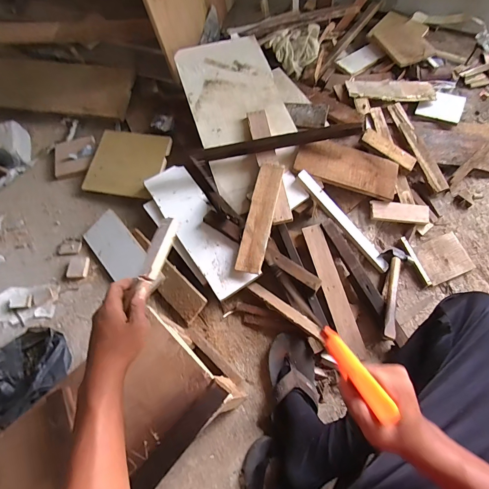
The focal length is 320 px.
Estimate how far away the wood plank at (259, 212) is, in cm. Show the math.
Edge pixels: (273, 163), (246, 272)
True size ≈ 27.8 cm
Size in the image = √((273 − 246)² + (272 − 163)²) = 112 px
Depth = focal length × true size ÷ size in the image = 320 × 27.8 ÷ 112 = 79.4 cm
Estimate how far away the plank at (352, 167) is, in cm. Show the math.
Edge pixels: (297, 151), (396, 184)
True size ≈ 28.5 cm
Size in the image = √((396 − 297)² + (184 − 151)²) = 104 px
Depth = focal length × true size ÷ size in the image = 320 × 28.5 ÷ 104 = 87.7 cm
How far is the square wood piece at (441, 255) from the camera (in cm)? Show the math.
Edge pixels: (423, 269), (464, 248)
True size ≈ 12.4 cm
Size in the image = √((464 − 423)² + (269 − 248)²) = 46 px
Depth = focal length × true size ÷ size in the image = 320 × 12.4 ÷ 46 = 86.3 cm
